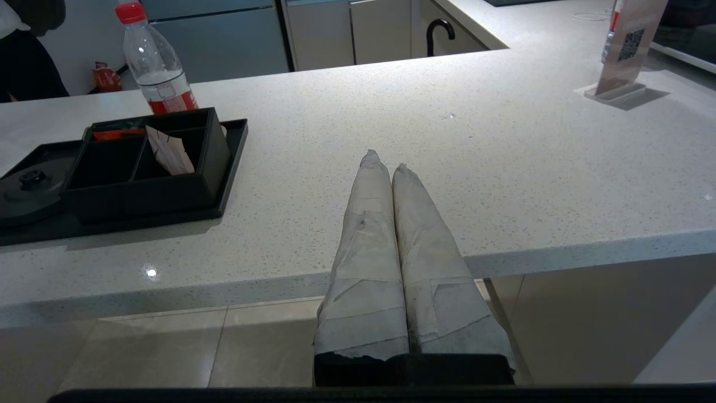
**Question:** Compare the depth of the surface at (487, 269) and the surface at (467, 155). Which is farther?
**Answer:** I think the surface at (467, 155).

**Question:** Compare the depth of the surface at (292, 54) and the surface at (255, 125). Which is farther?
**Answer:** I think the surface at (292, 54).

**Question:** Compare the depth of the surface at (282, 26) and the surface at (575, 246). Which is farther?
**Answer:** I think the surface at (282, 26).

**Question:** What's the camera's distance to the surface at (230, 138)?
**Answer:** Roughly 56.4 centimeters from the viewpoint.

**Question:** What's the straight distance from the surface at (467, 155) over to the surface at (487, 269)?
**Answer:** The distance is about 17.5 centimeters.

